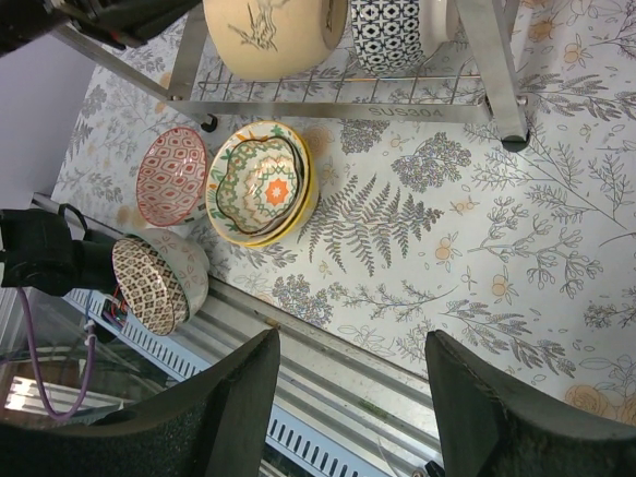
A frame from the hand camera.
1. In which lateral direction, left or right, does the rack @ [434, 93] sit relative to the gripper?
right
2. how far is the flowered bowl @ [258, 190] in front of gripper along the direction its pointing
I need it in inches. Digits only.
10.6
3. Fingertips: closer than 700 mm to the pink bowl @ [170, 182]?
yes
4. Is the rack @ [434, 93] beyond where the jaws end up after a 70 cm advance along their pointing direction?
no
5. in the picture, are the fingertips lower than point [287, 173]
yes
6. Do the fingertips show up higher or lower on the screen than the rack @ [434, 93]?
lower
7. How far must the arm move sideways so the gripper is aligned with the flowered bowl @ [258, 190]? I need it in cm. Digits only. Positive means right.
-10.0
